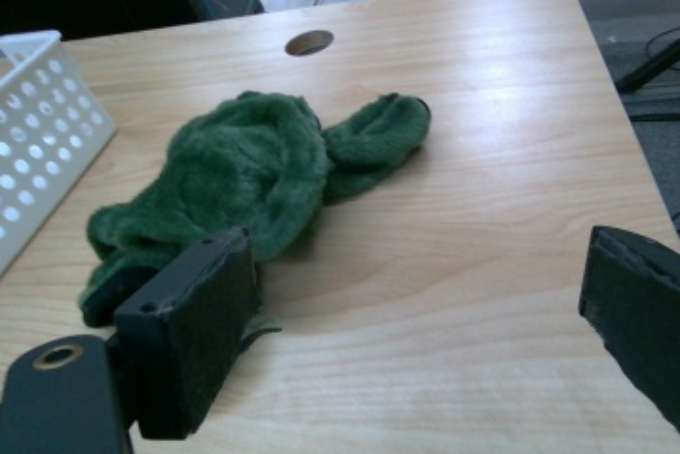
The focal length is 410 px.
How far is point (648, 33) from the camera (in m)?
1.37
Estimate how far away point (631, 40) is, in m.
1.36
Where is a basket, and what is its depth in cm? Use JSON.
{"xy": [31, 120], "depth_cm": 28.6}
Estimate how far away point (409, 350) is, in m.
0.19
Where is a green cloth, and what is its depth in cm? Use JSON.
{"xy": [240, 177], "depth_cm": 21.8}
